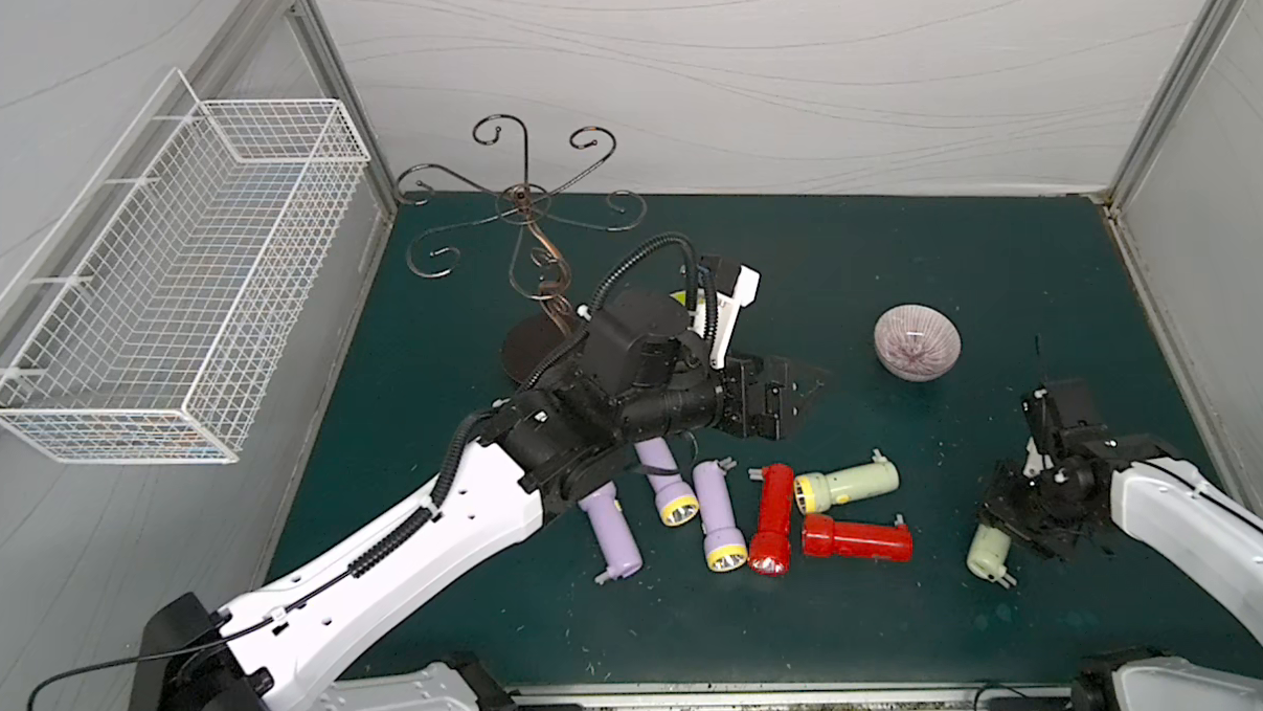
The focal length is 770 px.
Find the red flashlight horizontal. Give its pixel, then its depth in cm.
(848, 541), 84.7 cm
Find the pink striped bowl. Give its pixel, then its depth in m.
(921, 342), 1.046 m
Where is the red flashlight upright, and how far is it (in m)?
(771, 547), 0.848 m
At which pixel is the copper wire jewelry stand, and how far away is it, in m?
(599, 370), 0.549 m
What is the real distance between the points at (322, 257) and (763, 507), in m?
0.538
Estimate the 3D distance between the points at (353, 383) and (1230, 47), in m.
1.261
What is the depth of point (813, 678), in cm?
79.4
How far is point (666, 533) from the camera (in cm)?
88.1
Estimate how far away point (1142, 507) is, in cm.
59.4
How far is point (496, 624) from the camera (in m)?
0.826
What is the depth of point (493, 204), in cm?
78.9
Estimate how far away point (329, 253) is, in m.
0.747
